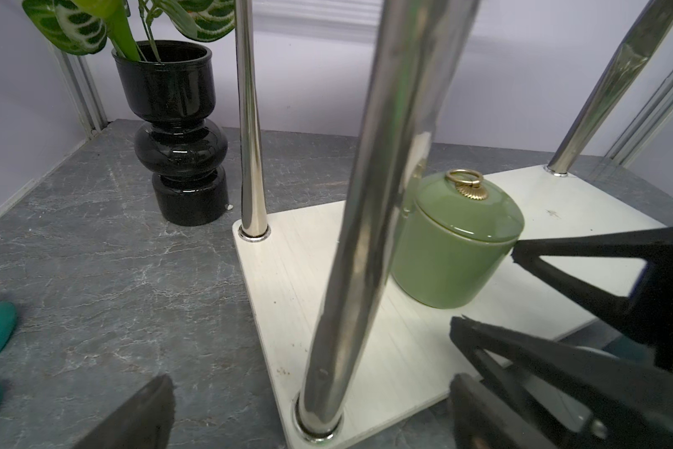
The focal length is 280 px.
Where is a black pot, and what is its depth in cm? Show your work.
Pixel: (180, 142)
Endpoints: (134, 141), (213, 123)
Span in pixels = sqrt((213 - 134)^2 + (141 - 123)^2) = 81 px
Real span ≈ 8.8 cm
Distance from the camera = focal length * real span / span in pixels = 280 * 8.8 / 81 = 30.4 cm
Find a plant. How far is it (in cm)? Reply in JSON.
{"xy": [85, 27], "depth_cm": 19.0}
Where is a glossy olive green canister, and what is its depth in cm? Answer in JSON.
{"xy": [464, 221], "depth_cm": 18.0}
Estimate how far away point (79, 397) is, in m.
0.218
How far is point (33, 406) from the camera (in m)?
0.212
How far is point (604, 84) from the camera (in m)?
0.327
